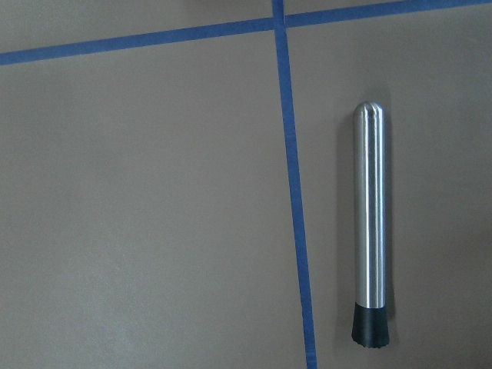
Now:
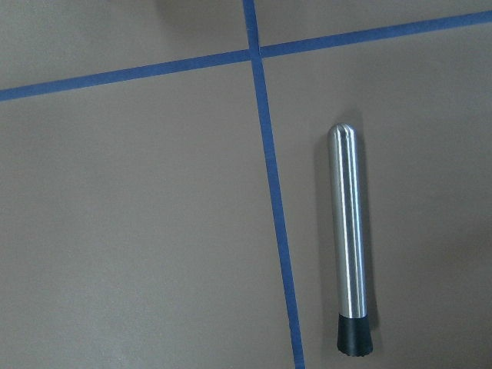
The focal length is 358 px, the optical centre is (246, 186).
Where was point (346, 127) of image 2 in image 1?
[374, 105]
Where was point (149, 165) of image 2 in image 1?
[160, 140]
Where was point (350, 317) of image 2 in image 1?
[368, 306]
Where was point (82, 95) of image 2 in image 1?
[90, 62]
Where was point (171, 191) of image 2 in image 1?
[183, 168]
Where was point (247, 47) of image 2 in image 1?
[270, 15]
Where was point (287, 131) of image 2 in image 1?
[309, 109]
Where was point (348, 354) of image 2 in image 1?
[364, 345]
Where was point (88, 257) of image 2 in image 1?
[93, 236]
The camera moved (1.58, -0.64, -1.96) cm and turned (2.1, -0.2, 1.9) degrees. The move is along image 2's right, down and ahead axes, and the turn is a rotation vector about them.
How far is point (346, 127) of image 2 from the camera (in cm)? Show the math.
Same point in image 1: (374, 105)
Lens distortion: small
Without the rotation = (374, 105) rotated by (-2.1, 0.2, -1.9) degrees = (372, 114)
Parallax in x = 372 - 346 = 26 px
Pixels from centre = 372 - 246 = 126 px
Depth = (focal length × move right - pixels from centre × move ahead) / parallax = (358 × 1.58 - 126 × (-1.96)) / 26 = (565.64 - (-246.96)) / 26 = 812.6 / 26 = 31.3 cm
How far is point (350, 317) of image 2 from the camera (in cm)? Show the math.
Same point in image 1: (368, 306)
Lens distortion: small
Without the rotation = (368, 306) rotated by (-2.1, 0.2, -1.9) degrees = (375, 317)
Parallax in x = 375 - 350 = 25 px
Pixels from centre = 375 - 246 = 129 px
Depth = (focal length × move right - pixels from centre × move ahead) / parallax = (358 × 1.58 - 129 × (-1.96)) / 25 = (565.64 - (-252.84)) / 25 = 818.48 / 25 = 32.7 cm
